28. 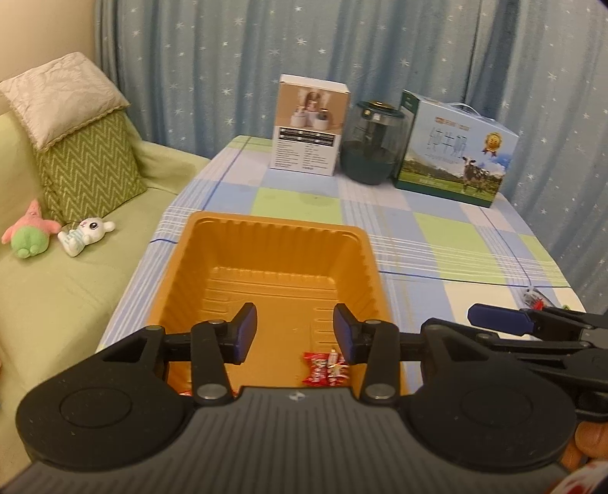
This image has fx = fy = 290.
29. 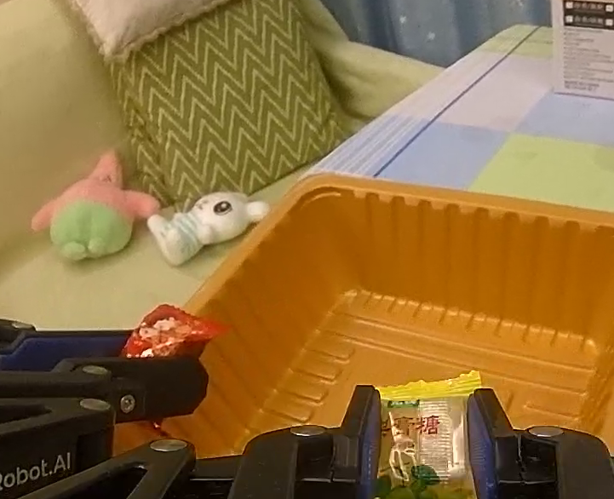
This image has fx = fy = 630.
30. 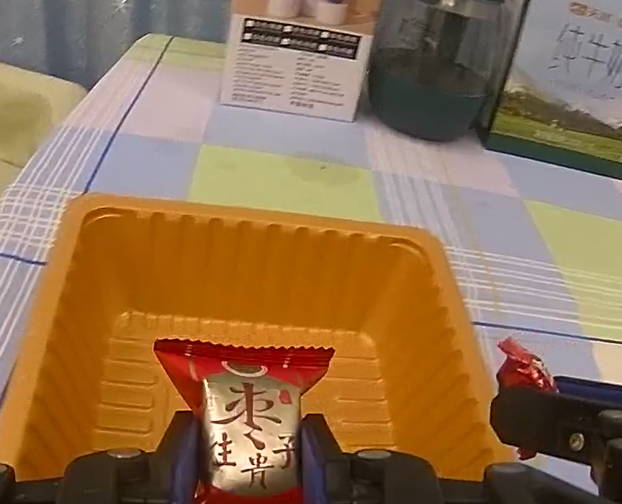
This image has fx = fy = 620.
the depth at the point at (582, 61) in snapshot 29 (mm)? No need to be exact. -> 507 millimeters
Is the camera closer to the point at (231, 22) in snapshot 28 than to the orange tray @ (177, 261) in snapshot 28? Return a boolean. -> False
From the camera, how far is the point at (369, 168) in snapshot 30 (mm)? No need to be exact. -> 546 millimeters
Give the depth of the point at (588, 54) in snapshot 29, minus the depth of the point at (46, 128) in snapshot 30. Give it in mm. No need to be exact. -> -478 millimeters
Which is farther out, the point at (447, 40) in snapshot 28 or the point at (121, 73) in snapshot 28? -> The point at (121, 73) in snapshot 28
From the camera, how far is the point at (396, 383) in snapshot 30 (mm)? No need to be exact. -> 345 millimeters
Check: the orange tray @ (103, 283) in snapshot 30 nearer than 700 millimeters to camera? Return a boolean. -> True
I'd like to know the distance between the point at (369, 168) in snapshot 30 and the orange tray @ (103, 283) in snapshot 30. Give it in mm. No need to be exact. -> 286 millimeters
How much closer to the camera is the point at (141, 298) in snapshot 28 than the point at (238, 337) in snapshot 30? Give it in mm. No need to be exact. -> 63 millimeters
